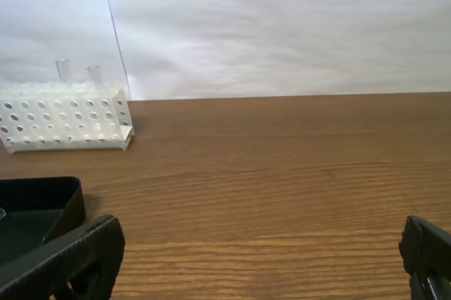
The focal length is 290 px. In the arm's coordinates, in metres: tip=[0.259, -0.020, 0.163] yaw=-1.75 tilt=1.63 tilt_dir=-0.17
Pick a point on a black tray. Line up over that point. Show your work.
Black tray: pixel (42, 203)
Where the gripper would land: below the picture
Gap right in the picture ~ -0.266 m
Gap up in the picture ~ 0.160 m
Picture right, in the arm's axes = (cos(yaw), sin(yaw)) = (cos(-1.75), sin(-1.75)) = (-0.178, -0.984)
Picture up, in the arm's axes = (-sin(yaw), cos(yaw)) = (0.984, -0.178)
Move = gap right * picture right + gap up * picture up = -0.266 * (-0.178, -0.984) + 0.160 * (0.984, -0.178) = (0.205, 0.233) m
Target = tip + move = (0.259, -0.020) + (0.205, 0.233) = (0.464, 0.213) m
Length of the move = sqrt(0.205**2 + 0.233**2) = 0.310 m
Lined up already (within 0.02 m)? 0.310 >= 0.02, so no
